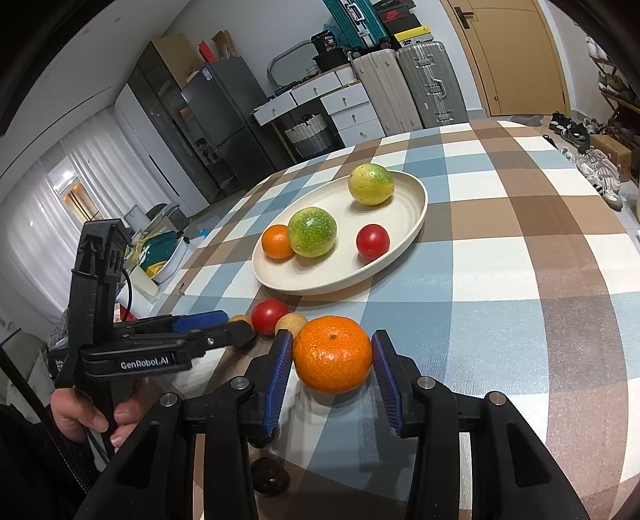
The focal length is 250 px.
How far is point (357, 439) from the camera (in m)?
0.119
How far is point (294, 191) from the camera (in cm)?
45.0
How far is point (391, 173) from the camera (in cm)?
27.0
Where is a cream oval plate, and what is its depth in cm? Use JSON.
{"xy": [341, 268], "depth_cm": 22.6}
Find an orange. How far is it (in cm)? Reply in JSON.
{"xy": [332, 349], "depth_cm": 10.6}
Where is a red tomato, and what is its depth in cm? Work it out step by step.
Location: (372, 241)
Endpoints: (357, 248), (387, 233)
Apparent span = √((387 - 357)² + (248 - 233)²) = 34 px
Real span ≈ 2.8 cm
Distance from the camera = focal length × real span / apparent span = 250 × 2.8 / 34 = 20.6 cm
